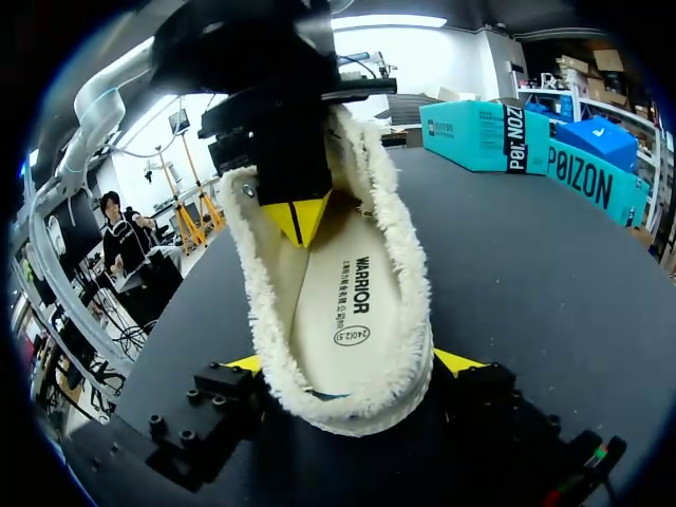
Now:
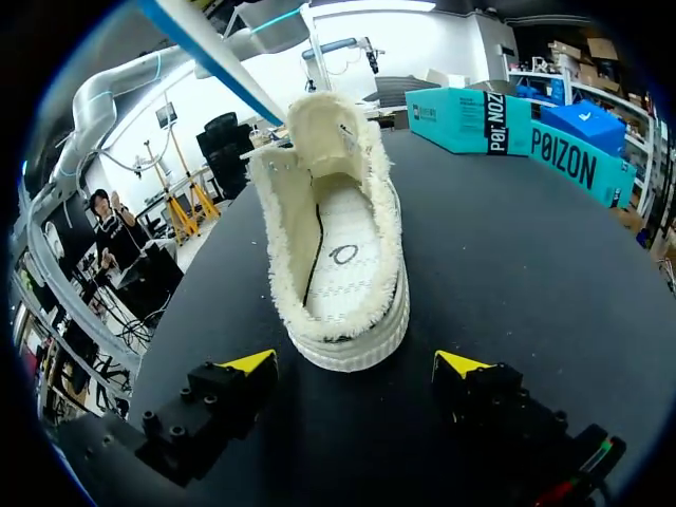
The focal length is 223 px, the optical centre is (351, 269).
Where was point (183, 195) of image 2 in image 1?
[192, 204]
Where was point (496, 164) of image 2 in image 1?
[516, 183]
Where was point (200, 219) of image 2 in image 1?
[208, 229]
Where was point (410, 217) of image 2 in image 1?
[427, 238]
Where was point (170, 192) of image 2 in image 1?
[179, 200]
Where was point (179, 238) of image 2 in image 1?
[185, 247]
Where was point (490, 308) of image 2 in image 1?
[524, 357]
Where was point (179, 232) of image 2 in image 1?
[186, 241]
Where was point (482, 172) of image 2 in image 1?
[502, 192]
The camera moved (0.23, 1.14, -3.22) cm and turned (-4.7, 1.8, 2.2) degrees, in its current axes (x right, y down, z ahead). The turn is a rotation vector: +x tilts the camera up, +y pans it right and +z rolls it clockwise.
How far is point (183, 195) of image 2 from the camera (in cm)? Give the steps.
In image 1: (192, 204)
Lens distortion: too large to triangulate
Depth by eye ≈ 243.8 cm
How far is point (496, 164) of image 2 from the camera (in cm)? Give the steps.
In image 1: (516, 183)
Lens distortion: too large to triangulate
Depth by eye ≈ 32.5 cm
